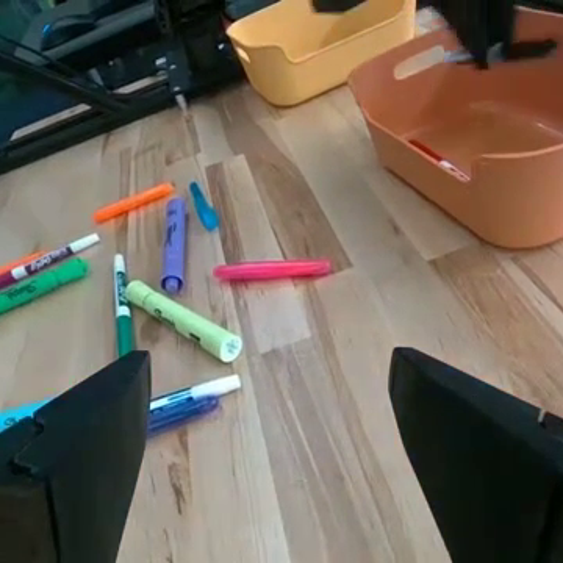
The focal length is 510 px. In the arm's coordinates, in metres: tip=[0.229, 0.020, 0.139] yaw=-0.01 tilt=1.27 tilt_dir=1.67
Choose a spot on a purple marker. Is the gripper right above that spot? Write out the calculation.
Purple marker: pixel (174, 243)
Going straight down, the gripper lands: below the image
Error right in the image ≈ -0.110 m
Error up in the image ≈ 0.281 m
Image right, in the arm's axes = (cos(yaw), sin(yaw)) = (cos(-0.01), sin(-0.01)) = (1.000, -0.010)
Image up, in the arm's axes = (-sin(yaw), cos(yaw)) = (0.010, 1.000)
Move = error right × image right + error up × image up = -0.110 × (1.000, -0.010) + 0.281 × (0.010, 1.000) = (-0.107, 0.282) m
Goal = tip + move = (0.229, 0.020) + (-0.107, 0.282) = (0.122, 0.302) m
Distance to move = √((-0.107)² + 0.282²) = 0.302 m
Lined up (within 0.02 m)? 0.302 ≥ 0.02, so no
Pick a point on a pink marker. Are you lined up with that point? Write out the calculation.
Pink marker: pixel (272, 269)
Going straight down, the gripper lands: below the image
Error right in the image ≈ -0.030 m
Error up in the image ≈ 0.221 m
Image right, in the arm's axes = (cos(yaw), sin(yaw)) = (cos(-0.01), sin(-0.01)) = (1.000, -0.010)
Image up, in the arm's axes = (-sin(yaw), cos(yaw)) = (0.010, 1.000)
Move = error right × image right + error up × image up = -0.030 × (1.000, -0.010) + 0.221 × (0.010, 1.000) = (-0.028, 0.221) m
Goal = tip + move = (0.229, 0.020) + (-0.028, 0.221) = (0.201, 0.241) m
Distance to move = √((-0.028)² + 0.221²) = 0.223 m
Lined up (within 0.02 m)? 0.223 ≥ 0.02, so no
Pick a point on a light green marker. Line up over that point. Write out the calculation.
Light green marker: pixel (182, 319)
Going straight down, the gripper lands: below the image
Error right in the image ≈ -0.096 m
Error up in the image ≈ 0.185 m
Image right, in the arm's axes = (cos(yaw), sin(yaw)) = (cos(-0.01), sin(-0.01)) = (1.000, -0.010)
Image up, in the arm's axes = (-sin(yaw), cos(yaw)) = (0.010, 1.000)
Move = error right × image right + error up × image up = -0.096 × (1.000, -0.010) + 0.185 × (0.010, 1.000) = (-0.094, 0.186) m
Goal = tip + move = (0.229, 0.020) + (-0.094, 0.186) = (0.135, 0.206) m
Distance to move = √((-0.094)² + 0.186²) = 0.208 m
Lined up before the move (within 0.02 m)? 0.208 ≥ 0.02, so no
